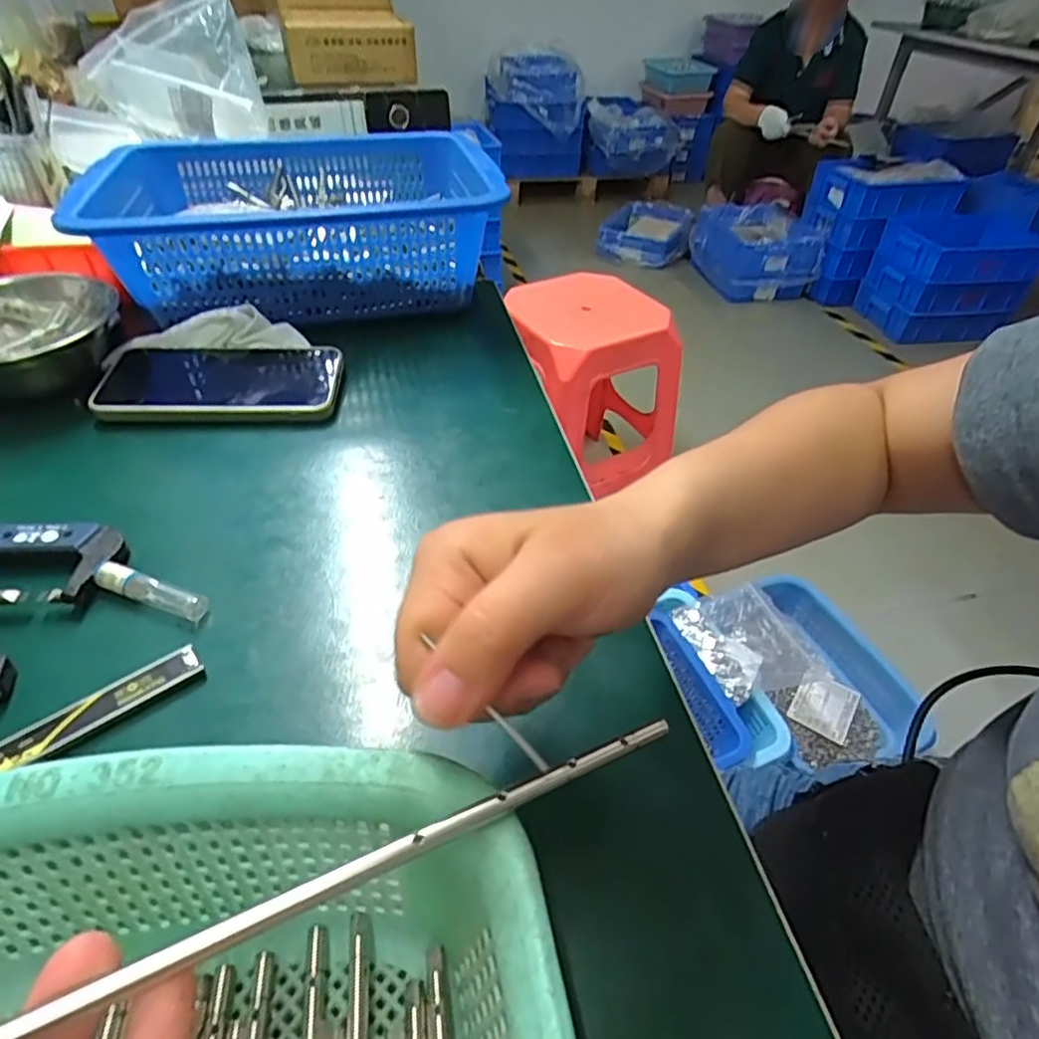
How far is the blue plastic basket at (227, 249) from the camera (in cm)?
52.9
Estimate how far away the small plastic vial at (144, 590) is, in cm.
30.5
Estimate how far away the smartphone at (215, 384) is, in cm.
42.9
